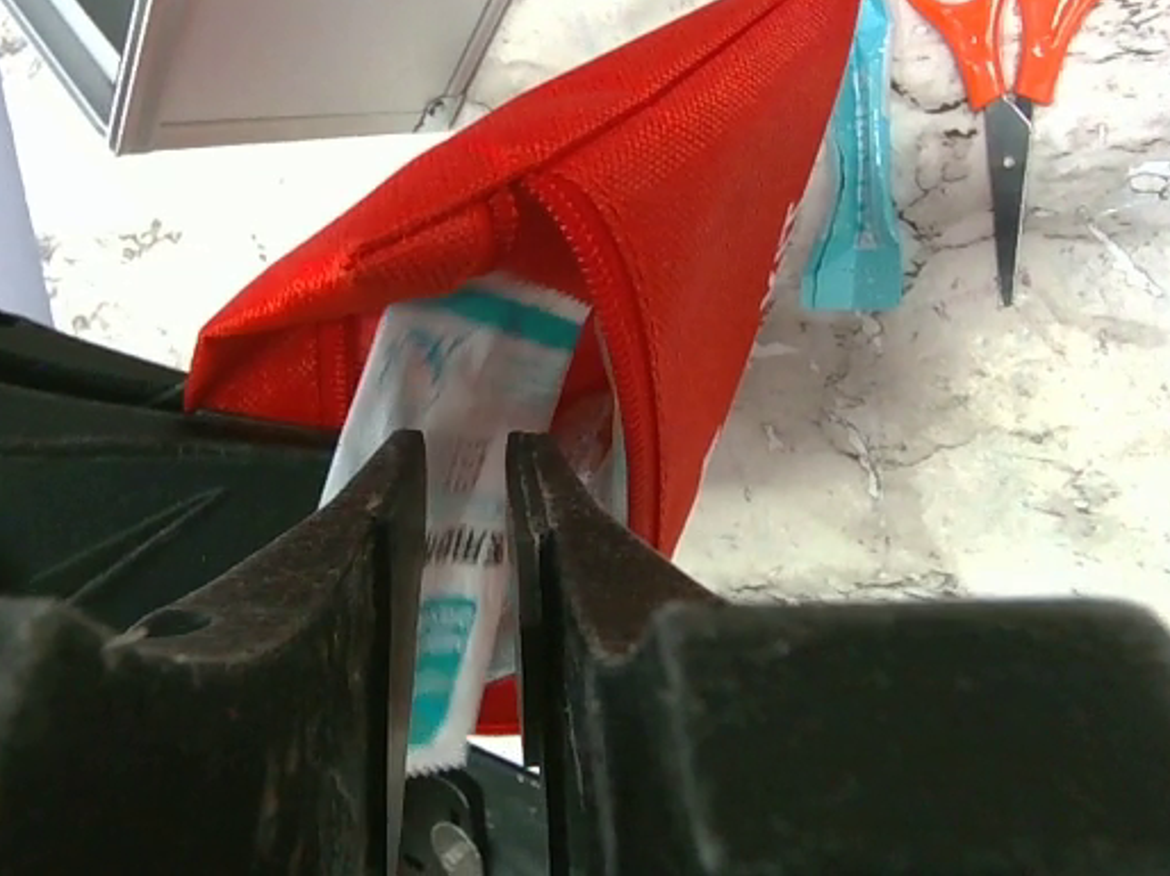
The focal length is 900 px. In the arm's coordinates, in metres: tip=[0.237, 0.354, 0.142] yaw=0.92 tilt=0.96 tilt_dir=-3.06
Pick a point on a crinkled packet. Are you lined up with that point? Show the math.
Crinkled packet: at (465, 367)
Going straight down, the gripper lands at: (478, 444)
Error right in the picture ≈ 0.002 m
Error up in the picture ≈ 0.014 m
Picture right, in the arm's axes = (cos(yaw), sin(yaw)) = (cos(0.92), sin(0.92)) = (0.606, 0.796)
Picture up, in the arm's axes = (-sin(yaw), cos(yaw)) = (-0.796, 0.606)
Move = error right × picture right + error up × picture up = 0.002 × (0.606, 0.796) + 0.014 × (-0.796, 0.606) = (-0.010, 0.010) m
Goal = tip + move = (0.237, 0.354) + (-0.010, 0.010) = (0.227, 0.364) m
Length of the move = √((-0.010)² + 0.010²) = 0.014 m
Lined up (within 0.02 m)? 0.014 < 0.02, so yes
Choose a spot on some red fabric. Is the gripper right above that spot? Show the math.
Red fabric: at (636, 185)
Going straight down, the gripper lands at: (478, 444)
Error right in the picture ≈ 0.029 m
Error up in the picture ≈ 0.044 m
Picture right, in the arm's axes = (cos(yaw), sin(yaw)) = (cos(0.92), sin(0.92)) = (0.606, 0.796)
Picture up, in the arm's axes = (-sin(yaw), cos(yaw)) = (-0.796, 0.606)
Move = error right × picture right + error up × picture up = 0.029 × (0.606, 0.796) + 0.044 × (-0.796, 0.606) = (-0.017, 0.050) m
Goal = tip + move = (0.237, 0.354) + (-0.017, 0.050) = (0.220, 0.404) m
Length of the move = √((-0.017)² + 0.050²) = 0.053 m
Lined up (within 0.02 m)? 0.053 ≥ 0.02, so no
